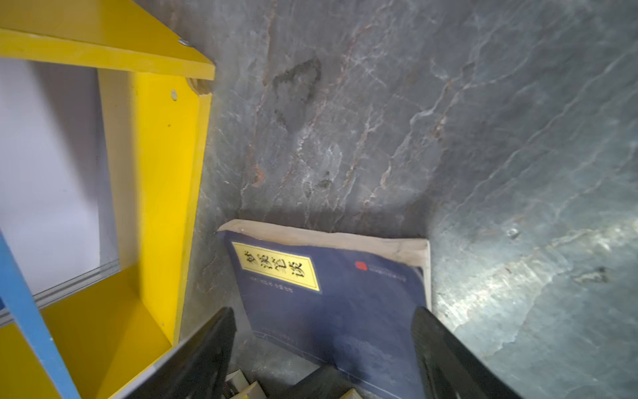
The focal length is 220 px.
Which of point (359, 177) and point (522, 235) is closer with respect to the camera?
point (522, 235)

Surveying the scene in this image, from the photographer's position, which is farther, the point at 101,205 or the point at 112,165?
the point at 101,205

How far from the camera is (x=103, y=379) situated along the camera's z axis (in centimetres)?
34.9

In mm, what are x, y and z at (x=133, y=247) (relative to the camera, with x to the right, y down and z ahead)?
(-328, 90, 389)

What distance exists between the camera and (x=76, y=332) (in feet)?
1.229

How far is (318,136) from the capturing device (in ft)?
0.469

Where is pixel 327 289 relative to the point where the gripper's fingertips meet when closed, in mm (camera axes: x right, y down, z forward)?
(5, 15, 69)

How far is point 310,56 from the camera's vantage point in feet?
0.433

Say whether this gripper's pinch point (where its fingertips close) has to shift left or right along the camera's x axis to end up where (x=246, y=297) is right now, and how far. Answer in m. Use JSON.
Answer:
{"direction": "left", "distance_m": 0.074}

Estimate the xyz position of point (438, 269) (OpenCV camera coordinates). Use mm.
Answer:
(66, 40, 126)

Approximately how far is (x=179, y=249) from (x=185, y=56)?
21.5cm

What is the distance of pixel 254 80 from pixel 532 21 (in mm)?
149

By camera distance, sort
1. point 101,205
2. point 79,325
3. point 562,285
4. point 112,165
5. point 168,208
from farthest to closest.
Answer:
1. point 101,205
2. point 79,325
3. point 112,165
4. point 168,208
5. point 562,285

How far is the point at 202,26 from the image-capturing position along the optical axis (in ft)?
0.569

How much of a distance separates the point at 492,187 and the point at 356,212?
0.233ft

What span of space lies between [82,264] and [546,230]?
0.958m

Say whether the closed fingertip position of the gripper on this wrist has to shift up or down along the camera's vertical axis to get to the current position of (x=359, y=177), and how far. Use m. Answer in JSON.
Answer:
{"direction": "up", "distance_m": 0.059}

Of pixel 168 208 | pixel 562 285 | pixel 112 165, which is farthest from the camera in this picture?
pixel 112 165

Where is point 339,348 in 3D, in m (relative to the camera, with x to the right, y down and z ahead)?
(0.015, 0.120, 0.184)

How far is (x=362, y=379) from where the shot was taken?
0.603 feet

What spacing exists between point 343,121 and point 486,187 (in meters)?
0.078

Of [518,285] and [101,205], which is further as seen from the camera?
[101,205]

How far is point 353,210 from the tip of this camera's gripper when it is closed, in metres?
0.067

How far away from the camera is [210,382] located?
0.261 ft

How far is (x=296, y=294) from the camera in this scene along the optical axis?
0.602ft

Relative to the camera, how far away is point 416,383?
0.152 meters

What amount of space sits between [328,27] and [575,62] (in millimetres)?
105
